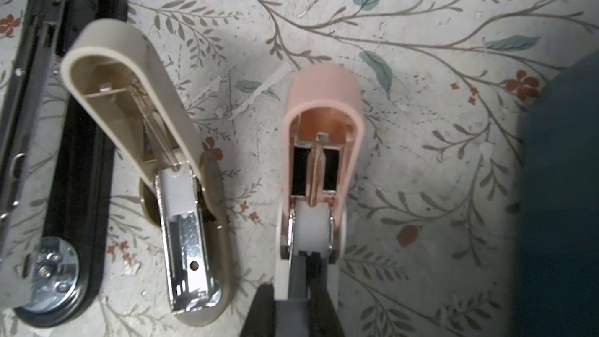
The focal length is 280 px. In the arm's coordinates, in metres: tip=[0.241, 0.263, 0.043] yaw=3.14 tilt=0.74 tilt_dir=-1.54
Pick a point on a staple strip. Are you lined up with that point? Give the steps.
Staple strip: at (291, 330)
Where the gripper would land if it went straight down: (292, 280)
Error right in the image ≈ 0.001 m
Error up in the image ≈ -0.004 m
Image right, in the arm's axes = (cos(yaw), sin(yaw)) = (cos(3.14), sin(3.14)) = (-1.000, 0.002)
Image up, in the arm's axes = (-sin(yaw), cos(yaw)) = (-0.002, -1.000)
Move = error right * image right + error up * image up = 0.001 * (-1.000, 0.002) + (-0.004) * (-0.002, -1.000) = (-0.001, 0.004) m
Target = tip + move = (0.241, 0.263) + (-0.001, 0.004) = (0.240, 0.267) m
Distance to move = sqrt((-0.001)^2 + 0.004^2) = 0.004 m
Lined up (within 0.02 m)? 0.004 < 0.02, so yes
